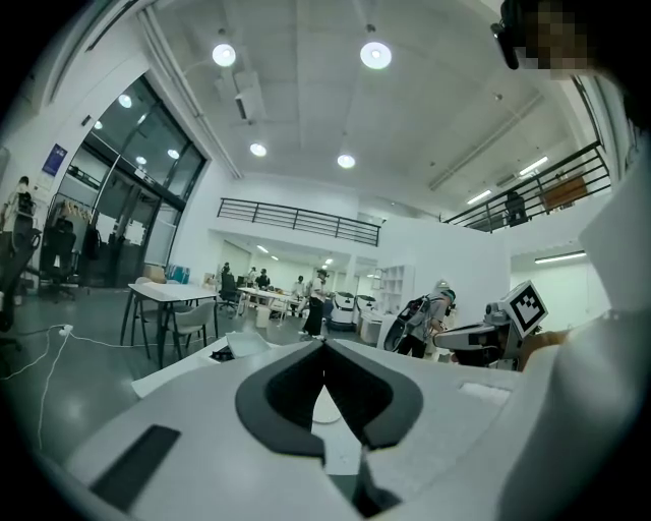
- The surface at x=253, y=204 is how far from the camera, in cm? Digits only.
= 526.0
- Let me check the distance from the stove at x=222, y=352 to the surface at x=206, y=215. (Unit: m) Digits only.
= 5.899
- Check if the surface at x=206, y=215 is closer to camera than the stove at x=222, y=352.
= Nope.
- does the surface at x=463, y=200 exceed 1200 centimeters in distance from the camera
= Nope.
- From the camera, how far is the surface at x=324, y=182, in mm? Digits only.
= 5633
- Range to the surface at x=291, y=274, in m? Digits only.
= 6.285
